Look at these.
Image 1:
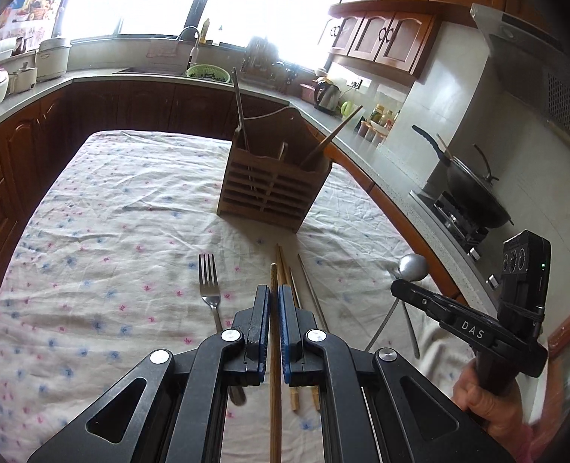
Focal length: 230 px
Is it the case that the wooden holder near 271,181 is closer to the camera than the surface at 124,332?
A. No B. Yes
A. No
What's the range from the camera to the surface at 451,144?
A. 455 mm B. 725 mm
B. 725 mm
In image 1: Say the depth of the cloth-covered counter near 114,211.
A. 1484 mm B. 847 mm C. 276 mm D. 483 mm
C. 276 mm
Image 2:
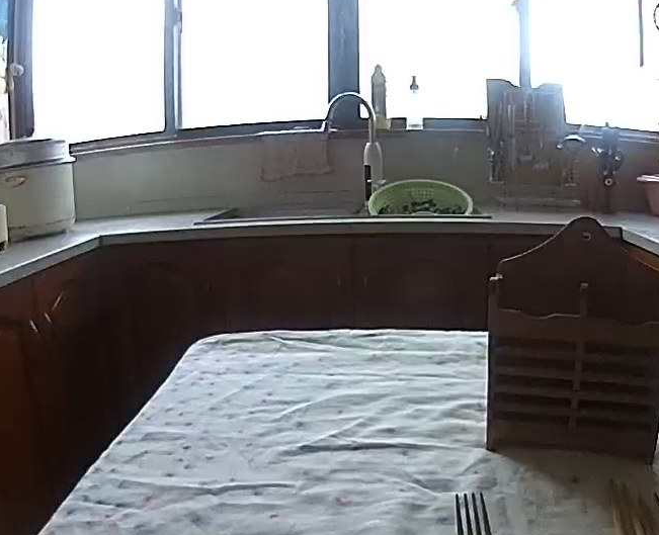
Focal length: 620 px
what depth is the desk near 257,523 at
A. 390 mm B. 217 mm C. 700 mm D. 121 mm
A. 390 mm
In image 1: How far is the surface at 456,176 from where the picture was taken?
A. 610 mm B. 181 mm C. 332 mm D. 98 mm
A. 610 mm
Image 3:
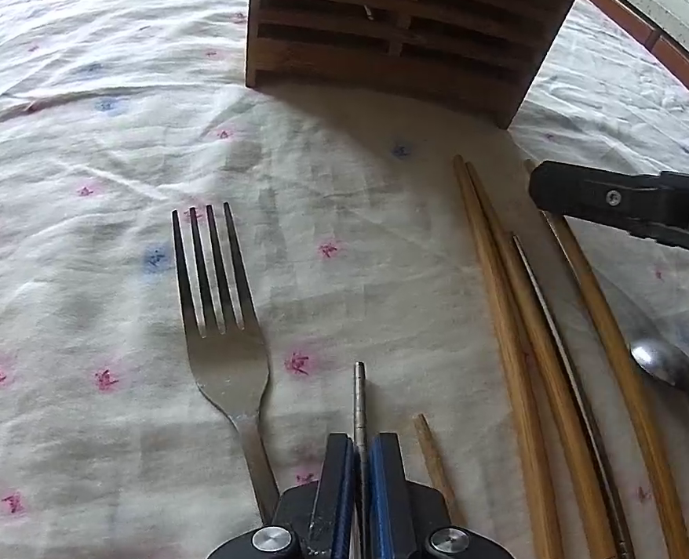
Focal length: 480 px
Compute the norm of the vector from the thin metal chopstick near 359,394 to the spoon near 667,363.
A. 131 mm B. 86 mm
A. 131 mm
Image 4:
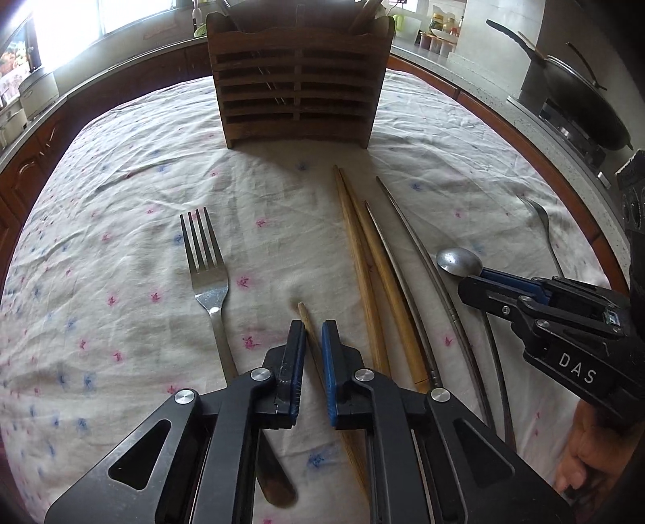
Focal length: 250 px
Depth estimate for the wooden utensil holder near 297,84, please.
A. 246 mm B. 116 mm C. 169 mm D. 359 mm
C. 169 mm
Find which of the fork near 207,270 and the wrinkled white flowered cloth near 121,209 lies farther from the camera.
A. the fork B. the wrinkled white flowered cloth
B. the wrinkled white flowered cloth
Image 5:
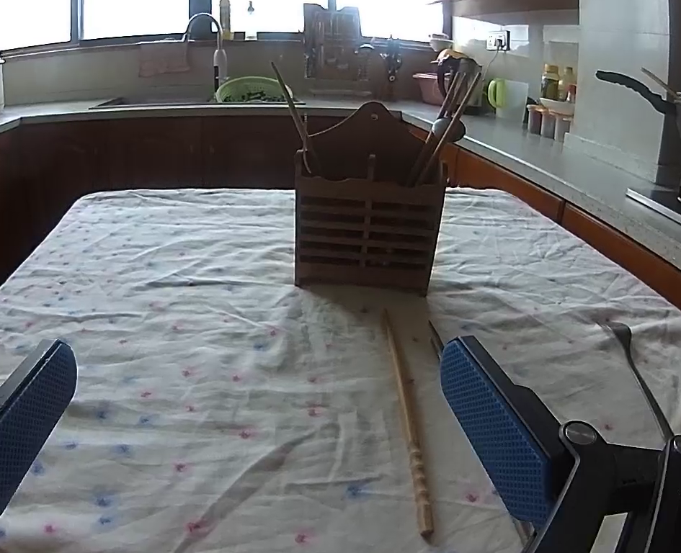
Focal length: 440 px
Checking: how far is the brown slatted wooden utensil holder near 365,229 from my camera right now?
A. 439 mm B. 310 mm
A. 439 mm
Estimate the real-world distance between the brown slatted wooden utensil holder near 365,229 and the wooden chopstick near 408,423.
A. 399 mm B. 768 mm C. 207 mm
C. 207 mm
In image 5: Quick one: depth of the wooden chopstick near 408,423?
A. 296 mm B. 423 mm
A. 296 mm
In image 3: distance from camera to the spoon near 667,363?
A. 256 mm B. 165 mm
B. 165 mm
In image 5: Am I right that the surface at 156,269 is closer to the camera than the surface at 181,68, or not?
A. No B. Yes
B. Yes
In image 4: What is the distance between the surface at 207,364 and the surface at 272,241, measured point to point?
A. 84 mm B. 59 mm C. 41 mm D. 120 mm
A. 84 mm
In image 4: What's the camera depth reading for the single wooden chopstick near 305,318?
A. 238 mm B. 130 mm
B. 130 mm
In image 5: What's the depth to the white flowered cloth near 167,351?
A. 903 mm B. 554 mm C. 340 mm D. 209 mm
C. 340 mm
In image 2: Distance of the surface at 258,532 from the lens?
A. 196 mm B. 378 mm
B. 378 mm
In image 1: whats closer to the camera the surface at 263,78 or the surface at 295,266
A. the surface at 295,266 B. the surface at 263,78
A. the surface at 295,266
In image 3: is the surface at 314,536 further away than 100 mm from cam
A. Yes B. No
B. No
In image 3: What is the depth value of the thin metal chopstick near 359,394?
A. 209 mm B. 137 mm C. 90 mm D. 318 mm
B. 137 mm
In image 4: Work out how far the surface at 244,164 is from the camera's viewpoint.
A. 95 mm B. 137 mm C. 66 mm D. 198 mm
D. 198 mm
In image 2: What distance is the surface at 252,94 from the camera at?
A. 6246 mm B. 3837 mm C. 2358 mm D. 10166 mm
C. 2358 mm
